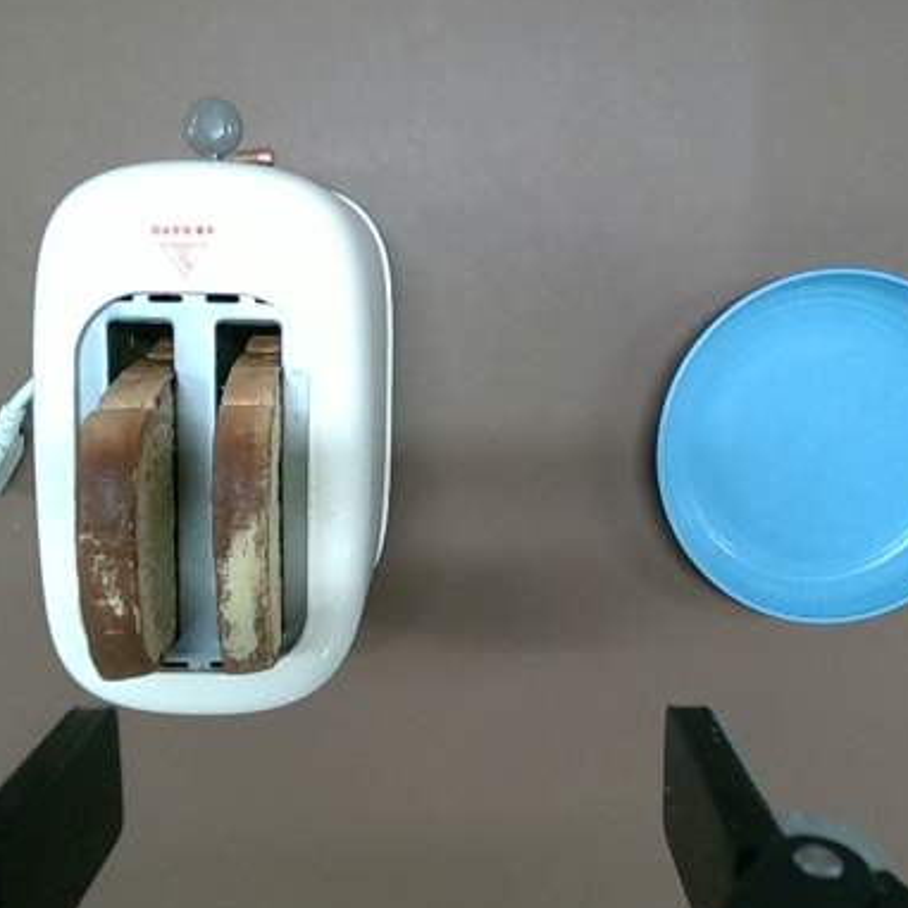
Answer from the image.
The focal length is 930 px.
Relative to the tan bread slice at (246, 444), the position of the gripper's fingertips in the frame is lower.
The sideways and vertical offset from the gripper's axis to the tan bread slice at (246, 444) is 2.3 inches left and 1.1 inches up.
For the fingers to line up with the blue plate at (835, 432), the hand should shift 8.9 inches right.
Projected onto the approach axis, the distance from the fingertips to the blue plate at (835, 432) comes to 14.2 inches.
